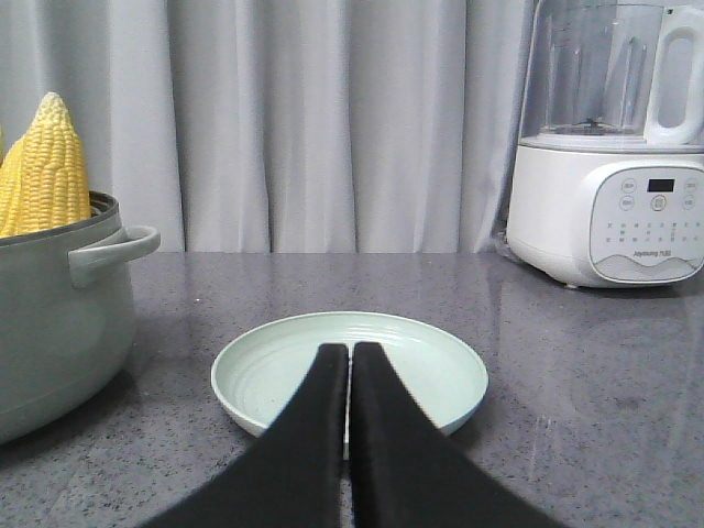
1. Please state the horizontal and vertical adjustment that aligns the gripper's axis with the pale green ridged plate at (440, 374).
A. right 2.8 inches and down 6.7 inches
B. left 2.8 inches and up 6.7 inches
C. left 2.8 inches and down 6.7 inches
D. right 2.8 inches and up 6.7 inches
A.
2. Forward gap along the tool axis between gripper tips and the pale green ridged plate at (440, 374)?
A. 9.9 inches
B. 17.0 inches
A.
